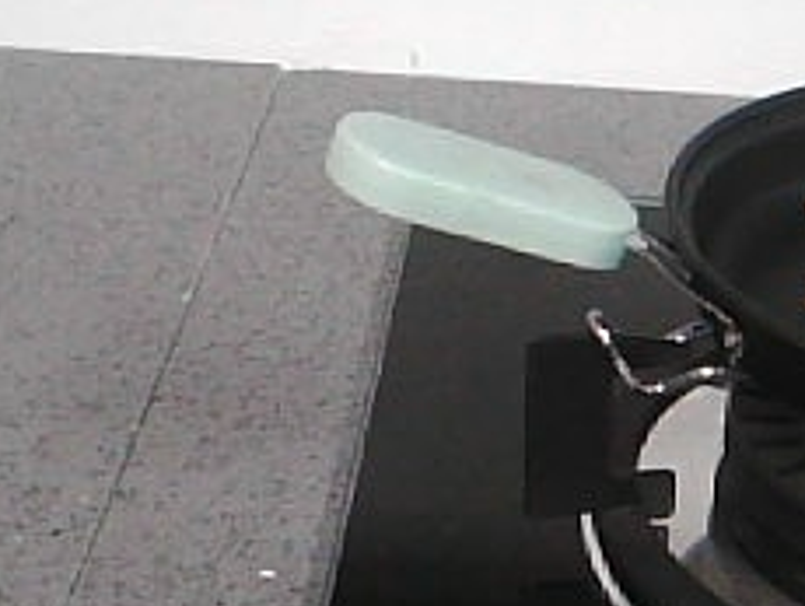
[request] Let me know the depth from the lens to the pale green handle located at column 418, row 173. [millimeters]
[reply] The depth is 328 mm.
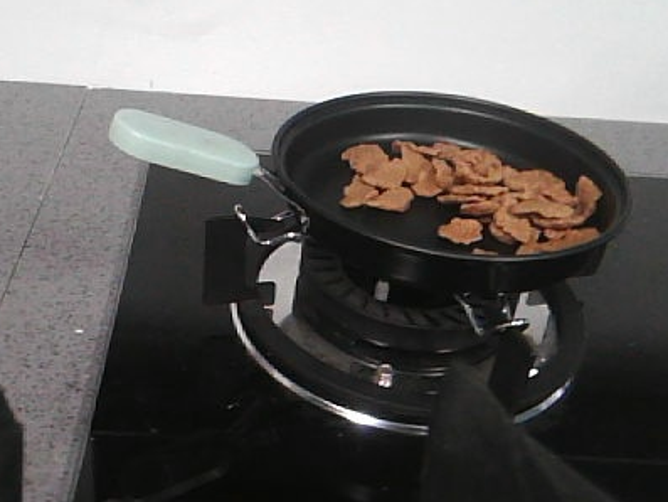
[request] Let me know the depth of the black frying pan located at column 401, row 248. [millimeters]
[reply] The depth is 327 mm.
